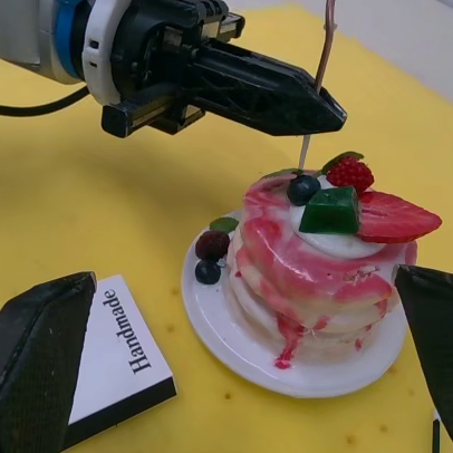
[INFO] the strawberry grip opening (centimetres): 3
